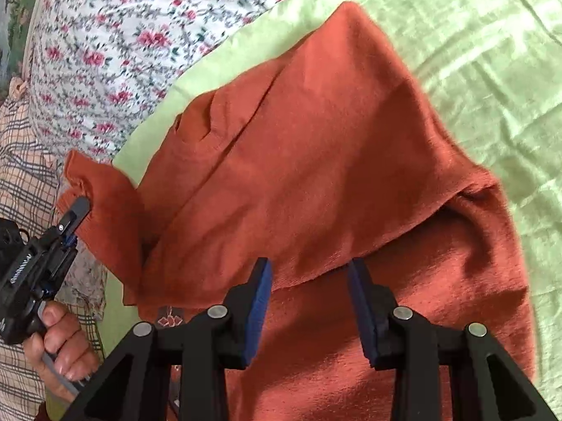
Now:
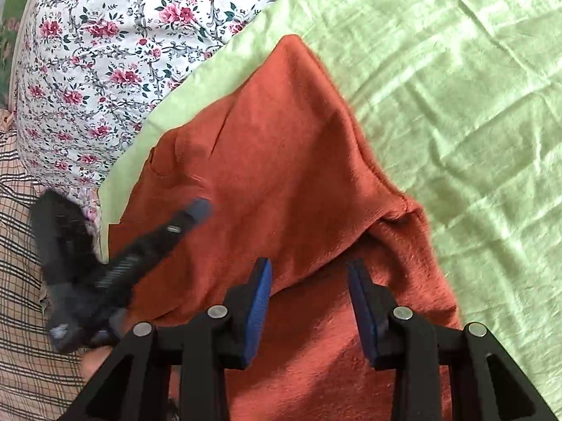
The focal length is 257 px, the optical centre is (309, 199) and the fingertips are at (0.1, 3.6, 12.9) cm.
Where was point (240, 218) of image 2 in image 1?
[285, 187]
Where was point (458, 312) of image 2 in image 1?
[529, 293]
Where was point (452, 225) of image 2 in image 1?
[524, 205]
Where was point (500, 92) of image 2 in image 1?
out of view
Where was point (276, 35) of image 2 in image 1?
[327, 4]
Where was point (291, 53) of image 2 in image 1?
[352, 18]
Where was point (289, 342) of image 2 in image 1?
[342, 328]
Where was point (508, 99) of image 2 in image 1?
out of view
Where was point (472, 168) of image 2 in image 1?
[541, 150]
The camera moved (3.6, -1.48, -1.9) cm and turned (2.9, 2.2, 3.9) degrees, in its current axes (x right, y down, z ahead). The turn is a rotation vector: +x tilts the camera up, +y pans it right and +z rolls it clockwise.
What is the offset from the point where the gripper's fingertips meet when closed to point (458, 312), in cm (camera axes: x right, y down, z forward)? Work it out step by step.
Same point in image 1: (529, 293)
Lens distortion: too large to triangulate
Estimated depth ~ 11.5 cm
Right of the camera ~ 8.2 cm
Down from the camera ~ 6.3 cm
From the fingertips = (right, down, depth) - fingertips = (8.2, 6.3, 11.5) - (0.1, 3.6, 12.9) = (8.1, 2.7, -1.4) cm
Is that point where the fingertips would close? no
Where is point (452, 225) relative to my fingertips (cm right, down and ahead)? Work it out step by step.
Same point in image 1: (524, 205)
Lens distortion: too large to triangulate
Estimated depth ~ 13.2 cm
Right of the camera ~ 8.3 cm
Down from the camera ~ 1.5 cm
From the fingertips = (right, down, depth) - fingertips = (8.3, 1.5, 13.2) - (0.1, 3.6, 12.9) = (8.2, -2.1, 0.3) cm
Is that point where the fingertips would close? no
